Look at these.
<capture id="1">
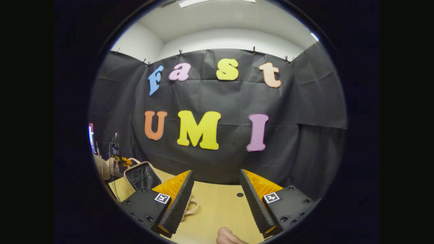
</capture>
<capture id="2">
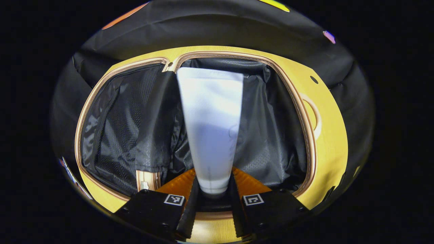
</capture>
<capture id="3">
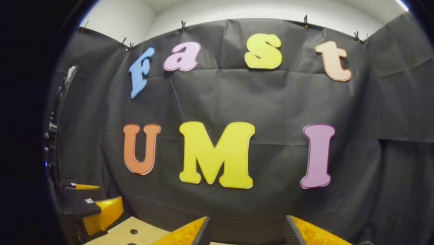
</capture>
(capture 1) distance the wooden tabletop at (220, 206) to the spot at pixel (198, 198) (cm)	17.1
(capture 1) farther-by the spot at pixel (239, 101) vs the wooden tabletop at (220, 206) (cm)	24.2
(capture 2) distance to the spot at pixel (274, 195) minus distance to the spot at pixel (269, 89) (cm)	-17.5
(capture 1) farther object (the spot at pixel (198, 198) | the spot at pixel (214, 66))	spot at pixel (214, 66)
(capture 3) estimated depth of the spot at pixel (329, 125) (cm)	68.5
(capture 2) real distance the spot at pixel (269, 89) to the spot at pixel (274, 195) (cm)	24.9
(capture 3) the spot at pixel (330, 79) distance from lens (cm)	73.5
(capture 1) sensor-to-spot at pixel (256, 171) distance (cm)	82.6
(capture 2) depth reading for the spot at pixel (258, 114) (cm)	22.6
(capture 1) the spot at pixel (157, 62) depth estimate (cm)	85.0
